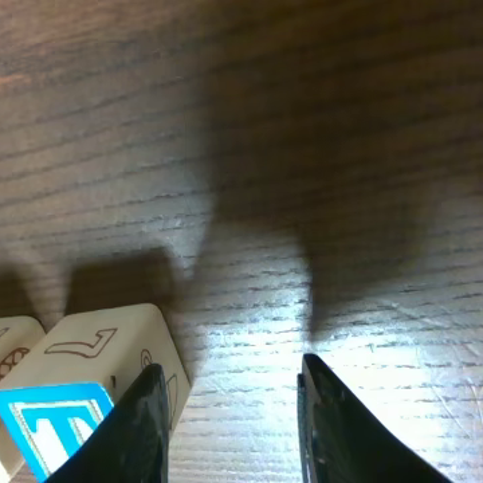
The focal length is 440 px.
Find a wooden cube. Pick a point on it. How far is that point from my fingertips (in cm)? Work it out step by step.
Where the fingertips would meet: pixel (221, 399), depth ≈ 9.5 cm
Wooden cube: pixel (55, 396), depth ≈ 9.0 cm
Ahead = object depth − fingertip depth = 9.0 − 9.5 = -0.5 cm
Right of the fingertips ≈ -3.4 cm
Down from the fingertips ≈ -0.2 cm
Straight-line distance = √(ahead² + right² + down²) = √((-0.5)² + (-3.4)² + (-0.2)²) = 3.4 cm
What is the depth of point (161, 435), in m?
0.09
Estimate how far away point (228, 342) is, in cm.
11.0
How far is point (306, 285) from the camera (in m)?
0.10
